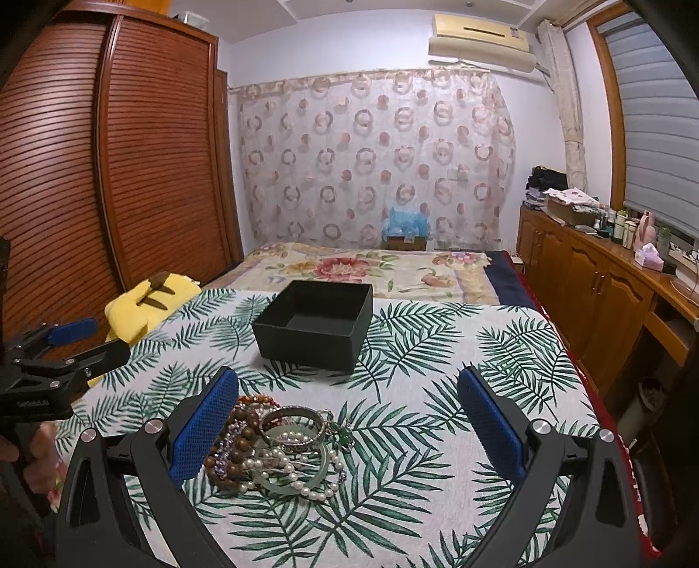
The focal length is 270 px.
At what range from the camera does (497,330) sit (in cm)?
35.3

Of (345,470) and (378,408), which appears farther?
(378,408)

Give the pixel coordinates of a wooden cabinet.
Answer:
(602, 287)

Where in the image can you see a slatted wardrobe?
(109, 175)

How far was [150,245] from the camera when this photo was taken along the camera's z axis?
856mm

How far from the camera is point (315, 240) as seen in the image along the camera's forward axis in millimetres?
2311

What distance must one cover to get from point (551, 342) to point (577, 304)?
124.7cm

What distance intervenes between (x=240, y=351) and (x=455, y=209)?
204.2 centimetres

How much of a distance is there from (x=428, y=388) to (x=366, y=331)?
12.0 cm

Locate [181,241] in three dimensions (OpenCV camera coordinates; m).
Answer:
(-0.762, -0.245, 1.049)

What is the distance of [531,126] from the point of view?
58.20 inches

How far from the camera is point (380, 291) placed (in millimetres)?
1114

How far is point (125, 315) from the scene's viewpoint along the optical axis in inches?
21.30

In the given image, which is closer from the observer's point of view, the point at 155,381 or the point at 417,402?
the point at 417,402

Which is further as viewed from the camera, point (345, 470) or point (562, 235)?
point (562, 235)

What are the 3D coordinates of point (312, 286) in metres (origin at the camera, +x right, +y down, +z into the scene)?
(-0.055, -0.013, 0.411)

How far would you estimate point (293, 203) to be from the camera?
7.198 feet

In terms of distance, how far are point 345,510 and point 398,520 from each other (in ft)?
0.141

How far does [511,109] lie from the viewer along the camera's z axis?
1473 mm
